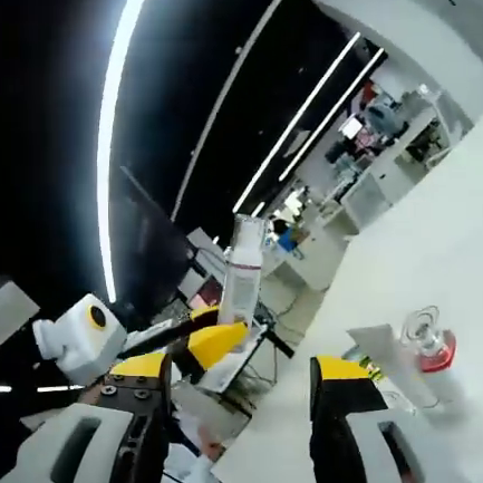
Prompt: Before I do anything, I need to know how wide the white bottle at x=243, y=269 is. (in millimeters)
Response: ~28 millimeters

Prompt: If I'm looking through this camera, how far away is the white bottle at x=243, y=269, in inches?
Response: ~7.4 inches

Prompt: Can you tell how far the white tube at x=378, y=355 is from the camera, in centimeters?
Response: ~17.8 centimeters

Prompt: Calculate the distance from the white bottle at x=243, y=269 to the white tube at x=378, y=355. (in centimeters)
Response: ~16.0 centimeters

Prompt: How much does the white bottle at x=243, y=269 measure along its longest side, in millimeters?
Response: ~88 millimeters

